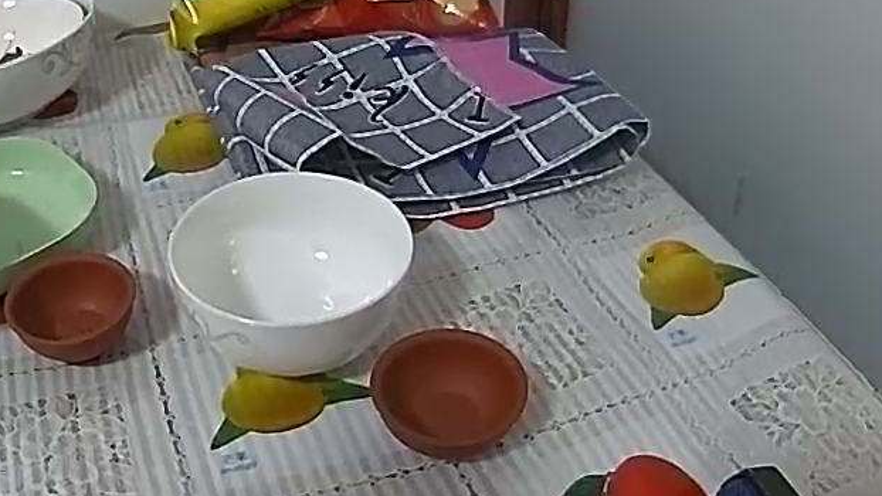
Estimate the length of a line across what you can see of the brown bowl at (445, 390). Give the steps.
Physical size ≈ 6.8 cm
Edges: (389, 427), (510, 351)
Apparent size = √((510 − 389)² + (427 − 351)²) = 143 px
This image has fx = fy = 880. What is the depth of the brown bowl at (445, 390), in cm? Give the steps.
Depth = focal length × physical size ÷ apparent size = 880 × 6.8 ÷ 143 = 41.8 cm
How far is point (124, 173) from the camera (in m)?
0.588
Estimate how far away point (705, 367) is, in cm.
43.4
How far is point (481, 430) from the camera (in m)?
0.403
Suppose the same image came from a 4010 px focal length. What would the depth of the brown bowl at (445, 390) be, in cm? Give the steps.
Depth = focal length × physical size ÷ apparent size = 4010 × 6.8 ÷ 143 = 190.7 cm
